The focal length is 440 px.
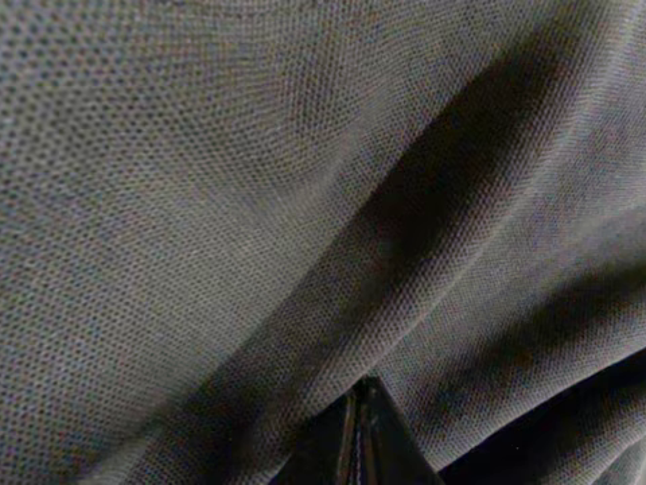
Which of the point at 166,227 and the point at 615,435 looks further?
the point at 615,435

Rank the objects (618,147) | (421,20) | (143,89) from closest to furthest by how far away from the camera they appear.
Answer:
(143,89), (421,20), (618,147)

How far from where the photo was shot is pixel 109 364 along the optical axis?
0.220ft

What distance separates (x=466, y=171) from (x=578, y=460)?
0.079 metres

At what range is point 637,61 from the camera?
8.7 centimetres

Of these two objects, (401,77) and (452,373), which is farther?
(452,373)

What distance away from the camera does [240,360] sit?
8.6 centimetres

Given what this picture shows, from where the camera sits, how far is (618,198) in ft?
0.337

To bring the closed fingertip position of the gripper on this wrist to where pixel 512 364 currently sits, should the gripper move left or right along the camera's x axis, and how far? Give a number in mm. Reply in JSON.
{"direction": "right", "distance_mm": 39}

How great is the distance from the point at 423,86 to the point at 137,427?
7.8 cm

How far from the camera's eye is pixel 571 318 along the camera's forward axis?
0.346 ft

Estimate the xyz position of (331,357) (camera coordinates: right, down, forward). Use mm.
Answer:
(2, 23, 86)

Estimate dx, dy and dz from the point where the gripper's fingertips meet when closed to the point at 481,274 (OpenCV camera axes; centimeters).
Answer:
(2.9, -2.7, 0.3)

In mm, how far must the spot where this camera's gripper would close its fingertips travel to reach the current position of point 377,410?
21

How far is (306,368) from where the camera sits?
8.6 centimetres

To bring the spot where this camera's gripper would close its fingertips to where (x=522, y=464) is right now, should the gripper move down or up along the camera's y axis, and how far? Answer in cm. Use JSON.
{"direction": "down", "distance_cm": 2.2}

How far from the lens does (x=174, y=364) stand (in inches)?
3.00

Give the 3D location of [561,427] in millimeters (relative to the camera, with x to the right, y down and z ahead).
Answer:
(62, 48, 107)

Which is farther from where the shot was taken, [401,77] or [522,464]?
[522,464]

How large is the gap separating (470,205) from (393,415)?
0.135 feet

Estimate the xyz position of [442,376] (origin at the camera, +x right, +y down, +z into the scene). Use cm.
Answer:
(2.8, 3.2, 10.1)

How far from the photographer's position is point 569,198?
0.321 feet

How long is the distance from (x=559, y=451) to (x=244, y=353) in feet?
0.271

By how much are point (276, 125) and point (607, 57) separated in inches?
2.51

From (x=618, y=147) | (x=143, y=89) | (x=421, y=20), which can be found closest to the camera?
(x=143, y=89)

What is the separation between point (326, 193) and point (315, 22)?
0.028 metres

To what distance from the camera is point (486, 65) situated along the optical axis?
8.1cm
